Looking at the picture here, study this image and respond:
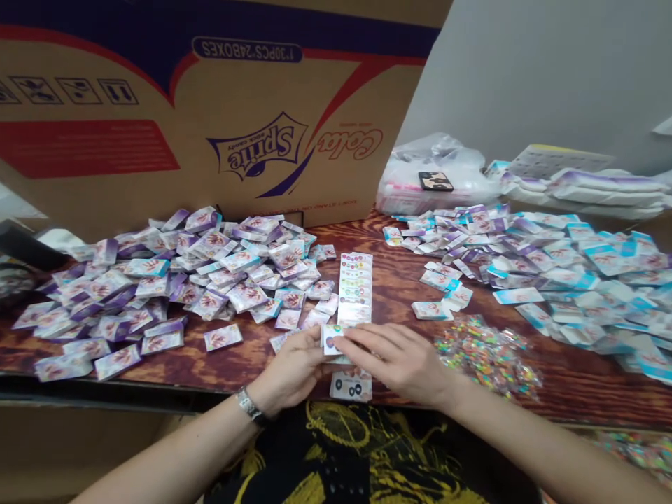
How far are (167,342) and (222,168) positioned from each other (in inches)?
16.77

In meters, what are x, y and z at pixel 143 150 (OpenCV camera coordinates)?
(-0.302, -0.211, 0.319)

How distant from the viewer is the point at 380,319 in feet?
1.537

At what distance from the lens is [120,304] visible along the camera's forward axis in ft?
1.110

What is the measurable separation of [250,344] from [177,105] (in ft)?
1.675

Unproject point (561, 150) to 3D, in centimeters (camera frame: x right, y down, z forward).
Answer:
(58.6, -35.2, 62.9)

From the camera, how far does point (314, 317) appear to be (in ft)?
1.396

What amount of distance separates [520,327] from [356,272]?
1.241 feet

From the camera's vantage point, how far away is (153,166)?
0.345m

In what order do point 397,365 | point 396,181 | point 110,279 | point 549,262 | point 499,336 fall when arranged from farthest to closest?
point 396,181 → point 549,262 → point 499,336 → point 110,279 → point 397,365

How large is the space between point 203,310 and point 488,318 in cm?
58.5

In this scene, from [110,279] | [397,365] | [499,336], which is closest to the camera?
[397,365]

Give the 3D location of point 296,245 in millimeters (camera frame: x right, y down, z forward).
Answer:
(-87, -20, 478)

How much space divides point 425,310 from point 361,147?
0.476 meters

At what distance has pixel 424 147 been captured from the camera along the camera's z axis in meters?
0.801

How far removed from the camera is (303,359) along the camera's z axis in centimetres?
24.7

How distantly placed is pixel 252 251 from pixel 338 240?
28.6 centimetres

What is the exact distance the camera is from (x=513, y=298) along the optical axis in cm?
55.0

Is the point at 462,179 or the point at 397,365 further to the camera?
the point at 462,179

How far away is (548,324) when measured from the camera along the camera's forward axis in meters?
0.503

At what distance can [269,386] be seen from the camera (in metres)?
0.227

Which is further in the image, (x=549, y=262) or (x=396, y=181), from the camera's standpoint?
(x=396, y=181)

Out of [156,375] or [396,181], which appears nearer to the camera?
[156,375]
